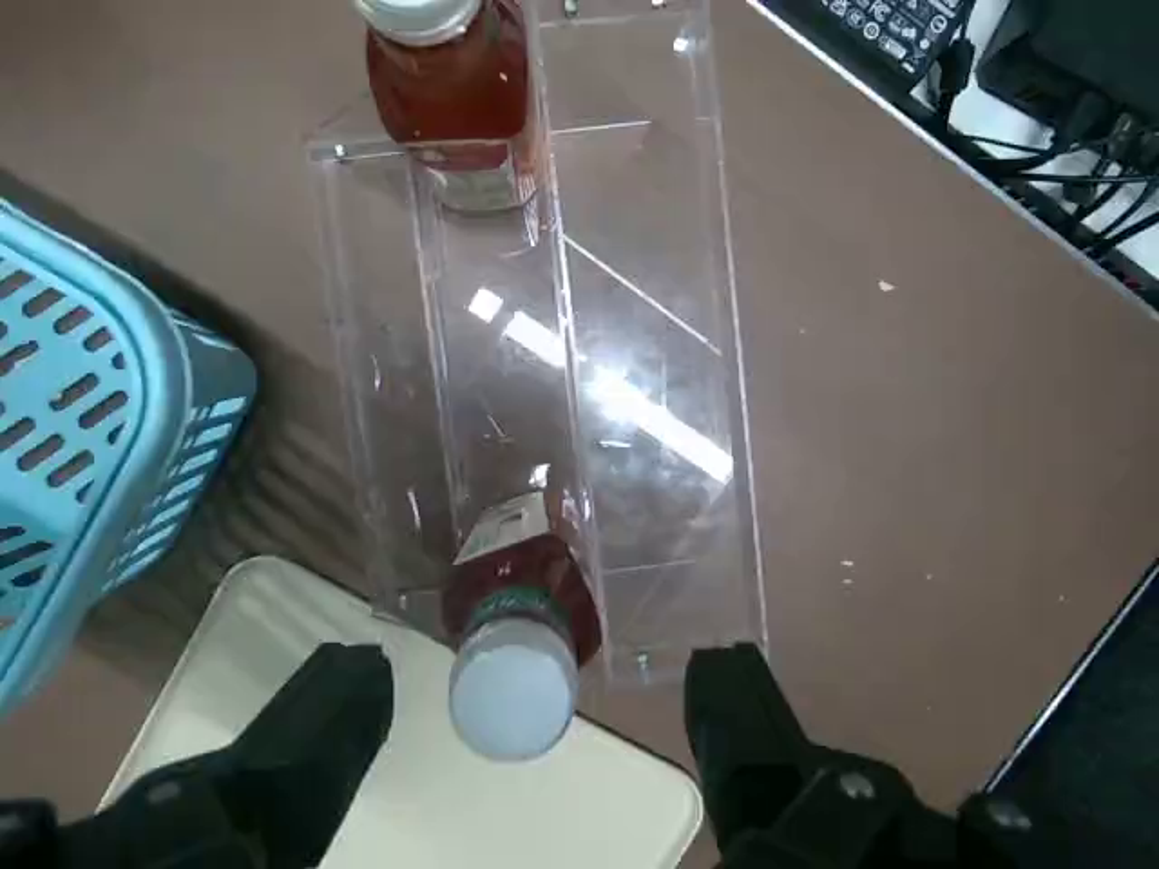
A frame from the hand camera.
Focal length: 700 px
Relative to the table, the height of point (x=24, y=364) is 0mm.
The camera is 483mm above the table.
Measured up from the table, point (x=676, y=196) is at 0mm.
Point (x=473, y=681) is 274mm above the table.
